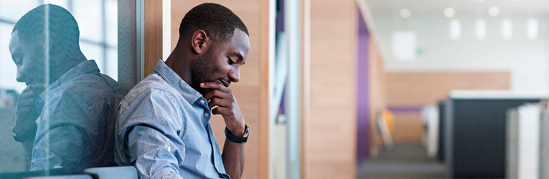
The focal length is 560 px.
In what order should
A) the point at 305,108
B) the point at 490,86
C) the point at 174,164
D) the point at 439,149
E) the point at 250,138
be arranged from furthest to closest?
the point at 490,86, the point at 439,149, the point at 305,108, the point at 250,138, the point at 174,164

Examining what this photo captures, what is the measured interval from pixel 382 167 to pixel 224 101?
21.2 ft

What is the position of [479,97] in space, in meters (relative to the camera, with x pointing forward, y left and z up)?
(6.08, -2.21, -0.08)

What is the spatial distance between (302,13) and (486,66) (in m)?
11.5

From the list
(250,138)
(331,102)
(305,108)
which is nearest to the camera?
(250,138)

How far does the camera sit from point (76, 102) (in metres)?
1.29

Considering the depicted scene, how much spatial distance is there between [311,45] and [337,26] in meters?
0.31

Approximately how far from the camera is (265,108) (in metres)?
2.36

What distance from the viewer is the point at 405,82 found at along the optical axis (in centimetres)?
1463

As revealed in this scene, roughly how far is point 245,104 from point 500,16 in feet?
43.8

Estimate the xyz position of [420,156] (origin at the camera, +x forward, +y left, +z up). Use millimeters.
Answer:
(9484, -2447, -1129)

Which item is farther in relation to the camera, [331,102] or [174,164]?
[331,102]

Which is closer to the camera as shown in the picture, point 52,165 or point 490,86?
point 52,165

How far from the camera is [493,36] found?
14.3m

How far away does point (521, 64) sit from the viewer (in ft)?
46.4

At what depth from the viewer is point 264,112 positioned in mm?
2338

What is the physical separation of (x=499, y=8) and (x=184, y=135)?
43.3 ft

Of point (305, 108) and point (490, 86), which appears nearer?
point (305, 108)

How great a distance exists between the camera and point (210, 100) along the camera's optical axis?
148 centimetres

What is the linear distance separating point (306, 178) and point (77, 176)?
356 cm

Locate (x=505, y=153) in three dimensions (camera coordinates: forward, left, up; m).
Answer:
(6.03, -2.47, -0.69)

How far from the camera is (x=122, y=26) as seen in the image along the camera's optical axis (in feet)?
5.14

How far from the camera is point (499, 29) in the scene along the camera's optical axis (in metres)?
14.2
